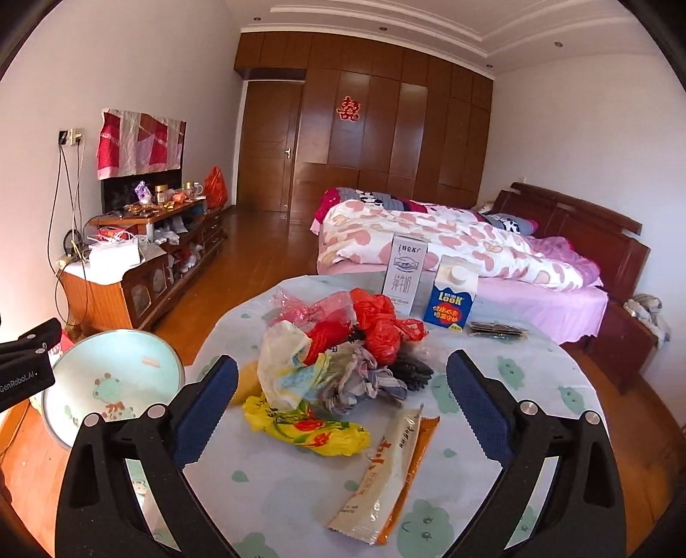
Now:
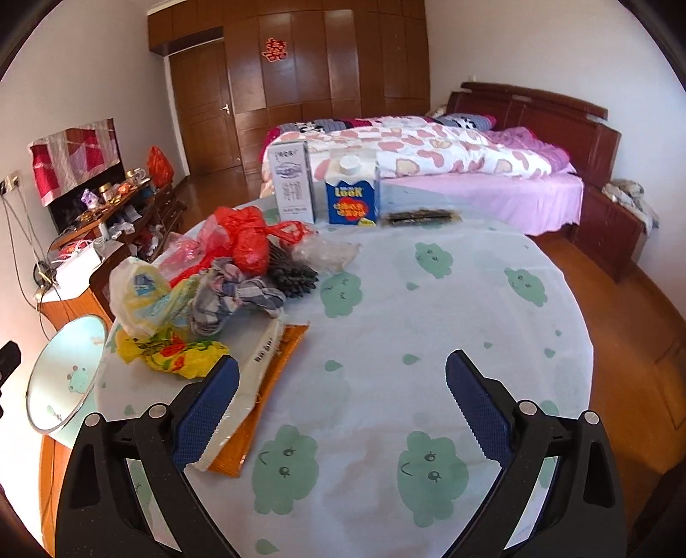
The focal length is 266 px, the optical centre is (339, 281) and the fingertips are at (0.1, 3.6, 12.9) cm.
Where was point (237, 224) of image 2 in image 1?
[375, 311]
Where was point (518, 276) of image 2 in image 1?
[567, 393]
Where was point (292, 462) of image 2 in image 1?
[431, 528]
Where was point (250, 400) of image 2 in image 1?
[401, 481]
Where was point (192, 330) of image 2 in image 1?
[327, 407]
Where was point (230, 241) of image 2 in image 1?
[362, 324]
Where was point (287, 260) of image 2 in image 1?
[409, 355]
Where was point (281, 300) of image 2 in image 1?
[406, 392]
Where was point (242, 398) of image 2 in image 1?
[396, 479]
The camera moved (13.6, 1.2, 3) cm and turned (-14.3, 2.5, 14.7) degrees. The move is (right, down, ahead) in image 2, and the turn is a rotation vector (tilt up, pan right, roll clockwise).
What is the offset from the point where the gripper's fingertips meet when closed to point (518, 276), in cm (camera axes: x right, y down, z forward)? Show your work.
Match in image 1: (567, 393)
Lens distortion: too large to triangulate
Depth ≈ 26.0 cm
Right of the camera ≈ 21.0 cm
Down from the camera ≈ -0.6 cm
Offset = (right, down, depth) - fingertips = (21.0, -0.6, 26.0) - (0.1, 3.6, 12.9) = (20.9, -4.2, 13.1) cm
Between the fingers? no
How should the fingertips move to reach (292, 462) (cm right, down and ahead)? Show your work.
Match in image 1: (431, 528)
Lens distortion: too large to triangulate
Depth ≈ 14.1 cm
Right of the camera ≈ -3.1 cm
Down from the camera ≈ 11.7 cm
Offset = (right, down, depth) - fingertips = (-3.1, 11.7, 14.1) - (0.1, 3.6, 12.9) = (-3.2, 8.1, 1.2) cm
Between the fingers? no
